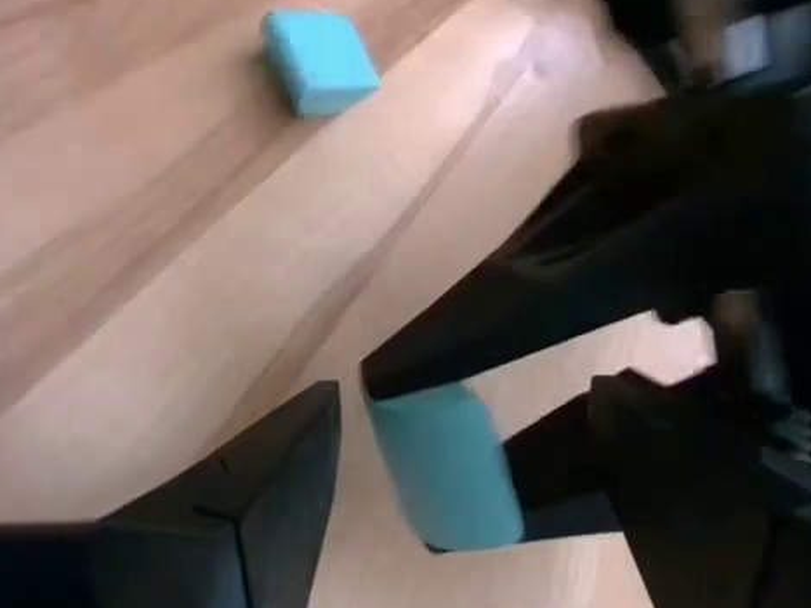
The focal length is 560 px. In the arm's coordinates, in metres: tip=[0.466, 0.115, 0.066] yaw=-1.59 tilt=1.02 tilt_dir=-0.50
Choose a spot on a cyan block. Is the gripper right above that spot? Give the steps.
Cyan block: at (445, 466)
Going straight down, the gripper lands at: (457, 398)
Gap right in the picture ≈ -0.005 m
Gap up in the picture ≈ -0.013 m
Picture right, in the arm's axes = (cos(yaw), sin(yaw)) = (cos(-1.59), sin(-1.59)) = (-0.019, -1.000)
Picture up, in the arm's axes = (-sin(yaw), cos(yaw)) = (1.000, -0.019)
Move = gap right * picture right + gap up * picture up = -0.005 * (-0.019, -1.000) + (-0.013) * (1.000, -0.019) = (-0.013, 0.005) m
Target = tip + move = (0.466, 0.115) + (-0.013, 0.005) = (0.453, 0.120) m
Length of the move = sqrt((-0.013)^2 + 0.005^2) = 0.014 m
Lined up (within 0.02 m)? 0.014 < 0.02, so yes
